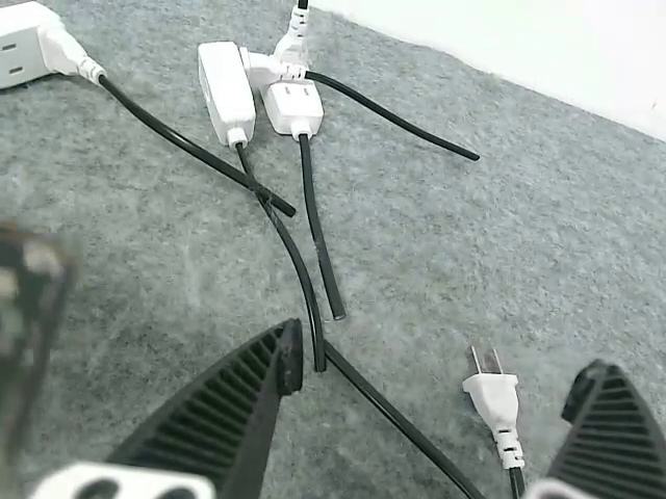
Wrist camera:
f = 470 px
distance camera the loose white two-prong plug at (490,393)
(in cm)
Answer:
Roughly 19.4 cm.
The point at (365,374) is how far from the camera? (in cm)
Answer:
Roughly 19.6 cm.
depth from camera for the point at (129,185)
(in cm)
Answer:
Roughly 21.7 cm.
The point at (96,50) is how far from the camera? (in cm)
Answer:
Roughly 25.8 cm.
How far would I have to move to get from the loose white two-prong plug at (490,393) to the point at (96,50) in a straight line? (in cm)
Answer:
Roughly 26.6 cm.
